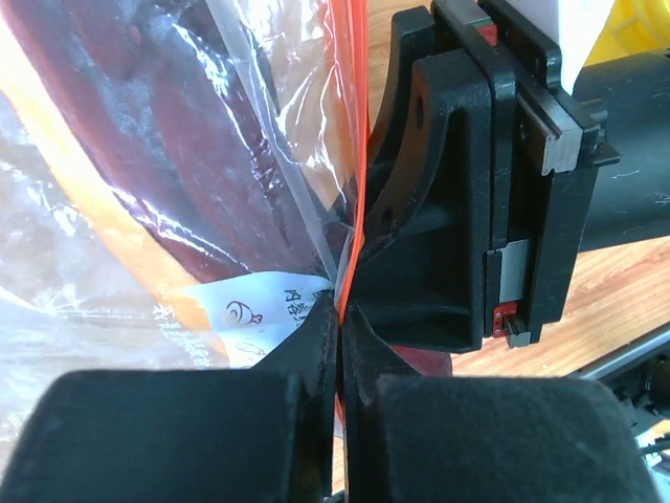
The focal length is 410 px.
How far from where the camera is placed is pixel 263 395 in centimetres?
3.4

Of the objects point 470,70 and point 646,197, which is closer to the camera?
point 470,70

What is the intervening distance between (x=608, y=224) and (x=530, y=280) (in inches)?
1.01

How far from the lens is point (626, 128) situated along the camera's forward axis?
0.337 feet

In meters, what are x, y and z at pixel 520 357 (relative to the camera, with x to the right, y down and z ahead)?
(0.178, 0.102, 0.403)

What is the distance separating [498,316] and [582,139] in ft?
0.236

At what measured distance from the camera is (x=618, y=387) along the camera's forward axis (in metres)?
0.424

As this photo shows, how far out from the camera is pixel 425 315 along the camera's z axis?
0.490ft

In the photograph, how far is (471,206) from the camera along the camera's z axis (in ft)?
0.331

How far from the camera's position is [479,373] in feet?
1.289

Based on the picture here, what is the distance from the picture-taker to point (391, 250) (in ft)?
0.427

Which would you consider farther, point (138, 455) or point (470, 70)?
point (470, 70)

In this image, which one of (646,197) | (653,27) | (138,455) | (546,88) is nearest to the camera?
(138,455)

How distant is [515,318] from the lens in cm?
13.5

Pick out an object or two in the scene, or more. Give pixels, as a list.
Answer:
- orange-red zipper (362, 157)
- white label (261, 305)

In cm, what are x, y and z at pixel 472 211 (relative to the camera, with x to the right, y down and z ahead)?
(3.3, -1.1, 10.2)

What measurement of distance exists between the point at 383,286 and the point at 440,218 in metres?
0.040

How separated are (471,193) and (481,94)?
0.94 inches
